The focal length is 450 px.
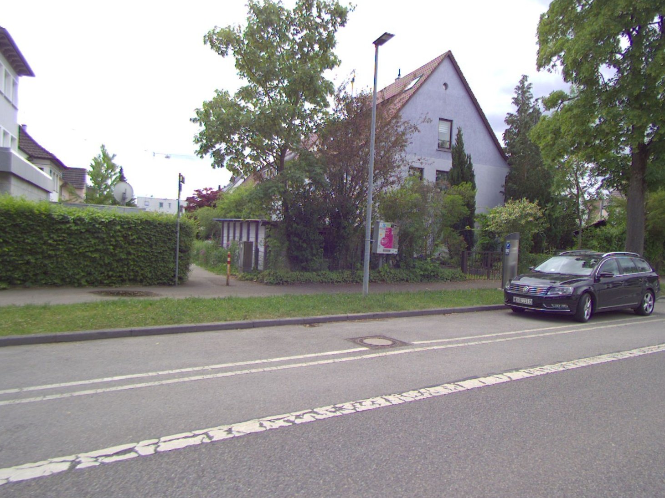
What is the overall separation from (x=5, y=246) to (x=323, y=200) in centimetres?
833

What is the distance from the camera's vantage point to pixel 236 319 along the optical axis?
25.2 ft

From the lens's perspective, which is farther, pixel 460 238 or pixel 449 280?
pixel 460 238

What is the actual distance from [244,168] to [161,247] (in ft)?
12.6

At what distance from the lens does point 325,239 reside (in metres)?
15.6

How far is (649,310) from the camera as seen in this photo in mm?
11545

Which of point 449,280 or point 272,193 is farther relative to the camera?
point 449,280

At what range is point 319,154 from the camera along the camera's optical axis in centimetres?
1493

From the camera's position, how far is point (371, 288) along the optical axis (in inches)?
476

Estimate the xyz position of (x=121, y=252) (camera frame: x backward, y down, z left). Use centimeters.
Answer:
(-1092, 9, 524)

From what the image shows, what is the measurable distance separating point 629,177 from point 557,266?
27.3ft

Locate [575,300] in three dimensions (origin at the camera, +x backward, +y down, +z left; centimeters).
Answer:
(-988, 108, -523)

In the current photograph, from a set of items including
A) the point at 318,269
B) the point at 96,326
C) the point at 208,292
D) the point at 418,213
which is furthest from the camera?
the point at 418,213

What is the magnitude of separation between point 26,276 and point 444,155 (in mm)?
22970

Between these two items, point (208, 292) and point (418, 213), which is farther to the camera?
point (418, 213)

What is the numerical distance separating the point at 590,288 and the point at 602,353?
4142 millimetres

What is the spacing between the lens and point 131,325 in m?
6.75

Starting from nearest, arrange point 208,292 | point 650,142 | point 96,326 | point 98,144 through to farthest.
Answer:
point 96,326 → point 208,292 → point 650,142 → point 98,144

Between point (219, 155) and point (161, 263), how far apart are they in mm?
3544

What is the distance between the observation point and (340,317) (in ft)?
28.6

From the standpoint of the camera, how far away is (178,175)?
11683mm

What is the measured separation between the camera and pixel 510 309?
35.8 feet

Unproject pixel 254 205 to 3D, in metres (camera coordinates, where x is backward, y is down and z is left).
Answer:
(-14.91, -1.38, 2.62)
